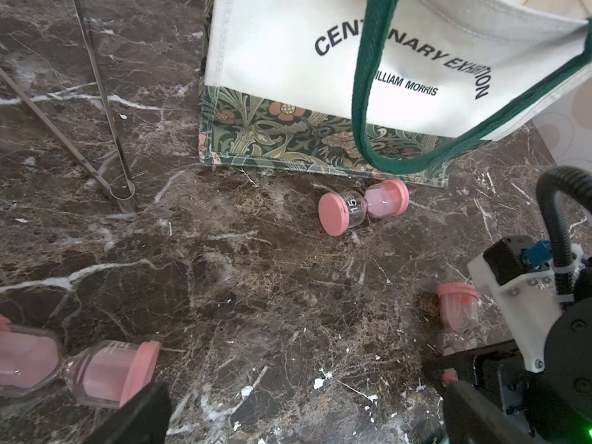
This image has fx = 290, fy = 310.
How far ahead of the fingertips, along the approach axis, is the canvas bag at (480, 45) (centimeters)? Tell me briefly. I'd say 17.1 centimeters.
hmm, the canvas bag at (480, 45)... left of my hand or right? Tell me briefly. I'm going with right.
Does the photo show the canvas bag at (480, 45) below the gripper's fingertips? No.
